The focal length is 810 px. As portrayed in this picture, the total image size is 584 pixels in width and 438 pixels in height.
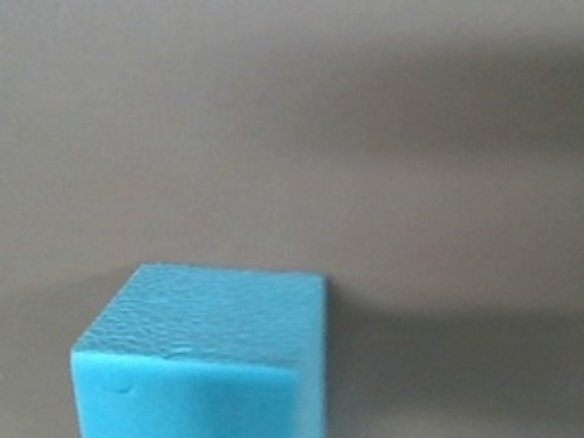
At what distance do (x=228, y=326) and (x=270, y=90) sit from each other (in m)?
0.07

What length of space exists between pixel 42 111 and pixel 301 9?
0.292ft

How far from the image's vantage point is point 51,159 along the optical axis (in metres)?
0.26

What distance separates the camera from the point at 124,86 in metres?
0.25

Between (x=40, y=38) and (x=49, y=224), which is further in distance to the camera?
(x=49, y=224)

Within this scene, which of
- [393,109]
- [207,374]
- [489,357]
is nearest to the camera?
[207,374]

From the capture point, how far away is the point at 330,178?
24.8 cm

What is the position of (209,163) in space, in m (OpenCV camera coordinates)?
(-0.026, -0.017, 0.252)

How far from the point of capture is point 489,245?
0.25 meters

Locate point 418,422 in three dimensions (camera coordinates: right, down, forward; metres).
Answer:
(0.042, 0.067, 0.271)

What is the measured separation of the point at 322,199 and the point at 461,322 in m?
0.06

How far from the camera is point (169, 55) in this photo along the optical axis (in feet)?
0.80

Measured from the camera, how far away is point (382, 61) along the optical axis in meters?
0.23

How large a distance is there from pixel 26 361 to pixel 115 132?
0.306 ft

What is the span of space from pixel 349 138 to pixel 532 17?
0.204 ft

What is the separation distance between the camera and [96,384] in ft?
0.70

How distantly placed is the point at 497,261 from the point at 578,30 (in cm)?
7.2

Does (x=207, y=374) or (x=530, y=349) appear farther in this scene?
(x=530, y=349)

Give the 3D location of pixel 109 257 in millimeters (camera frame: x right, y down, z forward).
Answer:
(-61, 13, 268)

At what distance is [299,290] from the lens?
0.813 ft

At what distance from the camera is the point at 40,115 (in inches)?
10.05

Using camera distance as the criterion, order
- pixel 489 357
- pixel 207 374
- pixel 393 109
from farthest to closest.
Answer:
pixel 489 357 > pixel 393 109 > pixel 207 374
